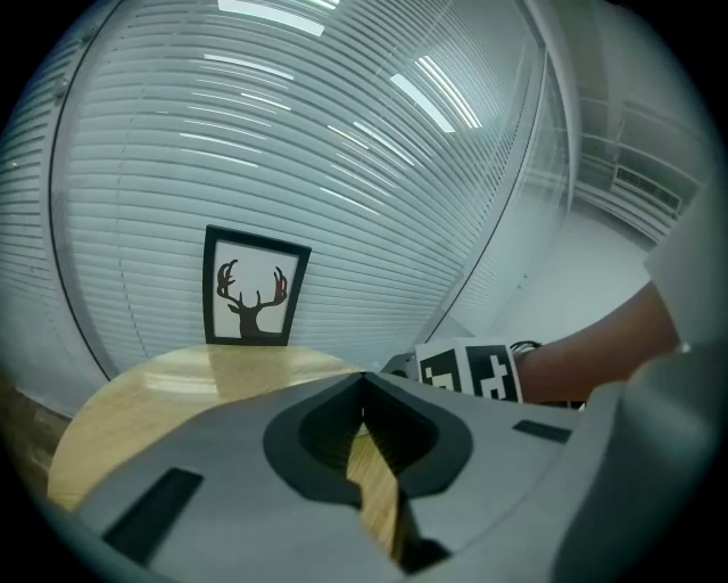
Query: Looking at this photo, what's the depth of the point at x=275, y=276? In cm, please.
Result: 25.2
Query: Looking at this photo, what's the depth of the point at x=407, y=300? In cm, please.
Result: 52.2
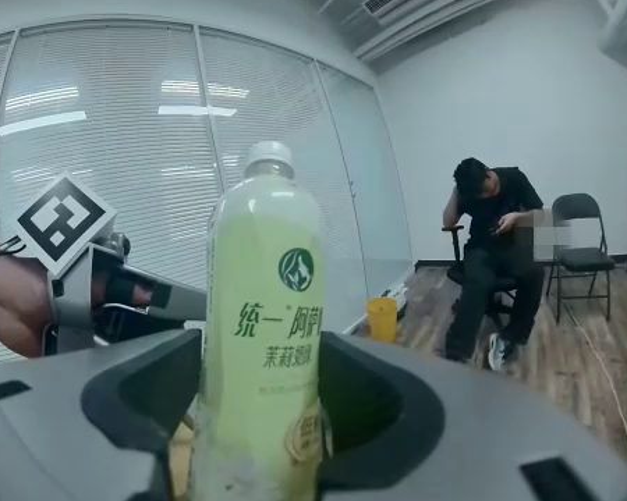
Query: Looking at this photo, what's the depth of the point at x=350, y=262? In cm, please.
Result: 169.5
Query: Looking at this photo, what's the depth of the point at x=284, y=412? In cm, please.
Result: 7.4
